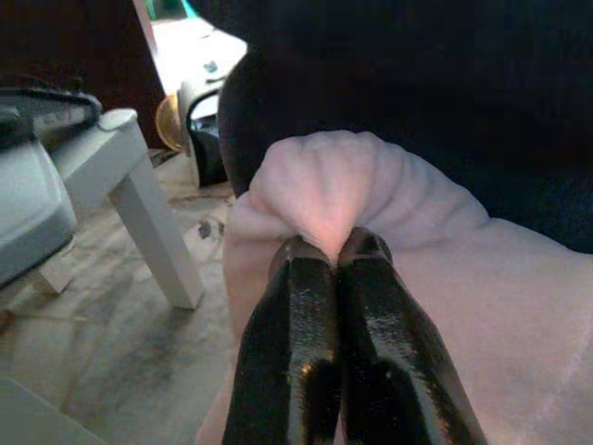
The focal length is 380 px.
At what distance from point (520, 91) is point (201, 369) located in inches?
24.30

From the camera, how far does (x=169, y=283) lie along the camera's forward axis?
658 millimetres

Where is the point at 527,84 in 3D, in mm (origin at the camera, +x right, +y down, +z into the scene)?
(74, -45, 125)

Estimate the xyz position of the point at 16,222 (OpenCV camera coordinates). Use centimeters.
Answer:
(-20.0, 0.2, 25.9)

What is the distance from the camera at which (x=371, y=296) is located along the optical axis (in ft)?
0.21

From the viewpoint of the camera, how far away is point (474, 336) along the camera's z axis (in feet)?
0.30

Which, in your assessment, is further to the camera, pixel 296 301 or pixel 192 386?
pixel 192 386

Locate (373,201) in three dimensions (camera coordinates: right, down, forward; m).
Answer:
(0.020, -0.005, 0.109)

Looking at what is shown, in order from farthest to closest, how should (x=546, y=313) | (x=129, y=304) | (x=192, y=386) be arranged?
1. (x=129, y=304)
2. (x=192, y=386)
3. (x=546, y=313)

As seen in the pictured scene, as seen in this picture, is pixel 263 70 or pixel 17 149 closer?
pixel 263 70

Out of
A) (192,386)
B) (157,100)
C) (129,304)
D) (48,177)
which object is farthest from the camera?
(157,100)

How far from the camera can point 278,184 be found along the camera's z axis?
9.8 centimetres

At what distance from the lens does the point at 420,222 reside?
0.391ft

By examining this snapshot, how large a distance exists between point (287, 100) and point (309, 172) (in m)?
0.08

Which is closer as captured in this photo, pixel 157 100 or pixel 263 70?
pixel 263 70

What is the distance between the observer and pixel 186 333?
0.68 metres

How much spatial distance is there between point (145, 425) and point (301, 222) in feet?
1.99

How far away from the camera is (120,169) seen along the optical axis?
1.548 ft

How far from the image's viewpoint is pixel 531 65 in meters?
0.12

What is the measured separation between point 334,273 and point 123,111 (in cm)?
49.6

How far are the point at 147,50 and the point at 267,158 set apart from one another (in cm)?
97.5

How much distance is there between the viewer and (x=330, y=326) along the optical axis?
2.40 inches

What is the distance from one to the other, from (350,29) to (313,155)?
5.1 centimetres
